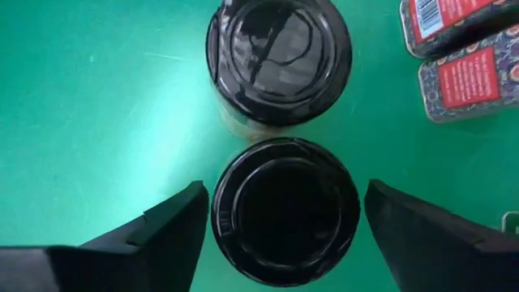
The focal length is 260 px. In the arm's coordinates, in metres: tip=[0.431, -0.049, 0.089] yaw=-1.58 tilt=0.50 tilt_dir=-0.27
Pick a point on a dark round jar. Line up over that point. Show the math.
Dark round jar: at (285, 208)
Where the gripper would land: (286, 194)
Error right in the image ≈ -0.008 m
Error up in the image ≈ -0.003 m
Image right, in the arm's axes = (cos(yaw), sin(yaw)) = (cos(-1.58), sin(-1.58)) = (-0.009, -1.000)
Image up, in the arm's axes = (-sin(yaw), cos(yaw)) = (1.000, -0.009)
Move = error right × image right + error up × image up = -0.008 × (-0.009, -1.000) + (-0.003) × (1.000, -0.009) = (-0.003, 0.008) m
Target = tip + move = (0.431, -0.049) + (-0.003, 0.008) = (0.428, -0.041) m
Distance to move = √((-0.003)² + 0.008²) = 0.009 m
Lined up already (within 0.02 m)? 0.009 < 0.02, so yes
